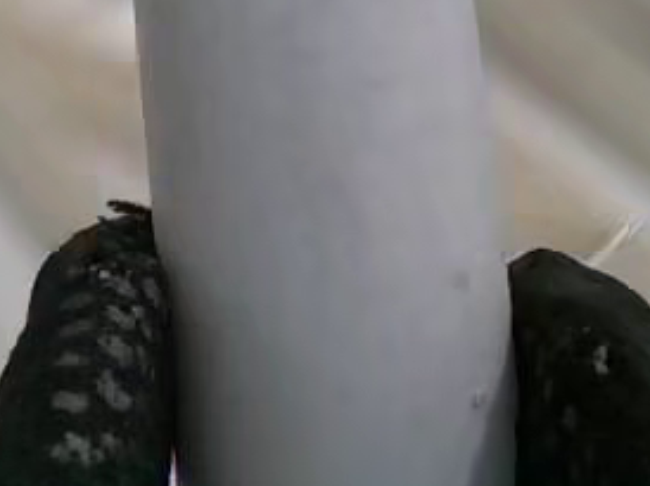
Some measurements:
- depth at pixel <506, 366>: 8 cm
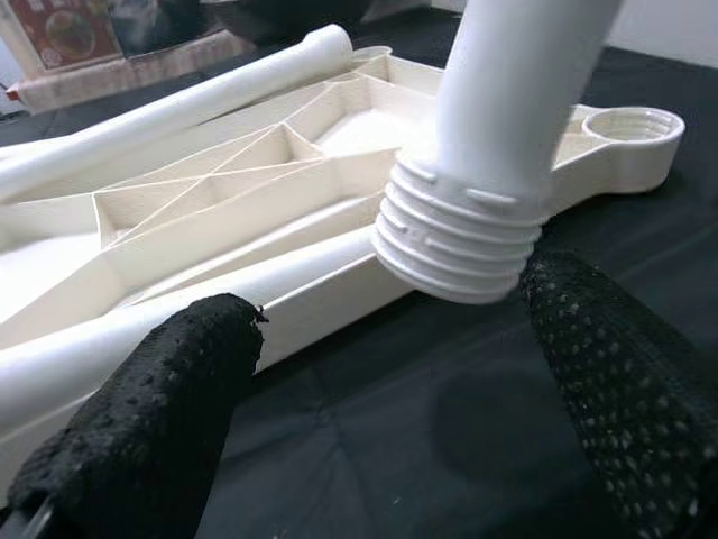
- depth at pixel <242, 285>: 17 cm
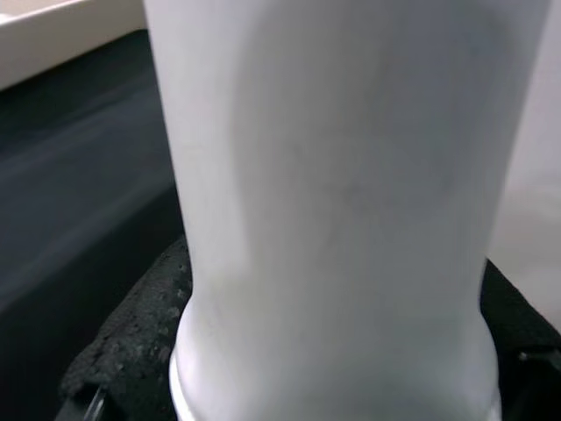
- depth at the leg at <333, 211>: 6 cm
